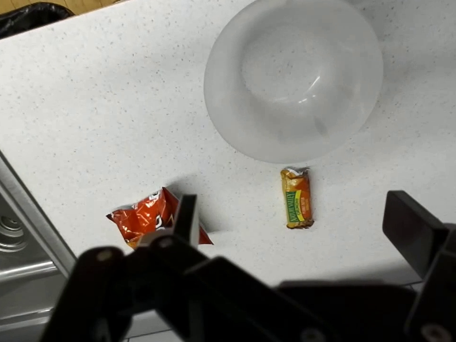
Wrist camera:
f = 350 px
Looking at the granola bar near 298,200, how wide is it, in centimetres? Somewhere near 4.1 cm.
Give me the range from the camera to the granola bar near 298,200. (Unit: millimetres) 545 mm.
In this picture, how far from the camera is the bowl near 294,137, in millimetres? That's 456 mm.
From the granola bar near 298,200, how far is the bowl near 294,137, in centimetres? It comes to 12.8 cm.
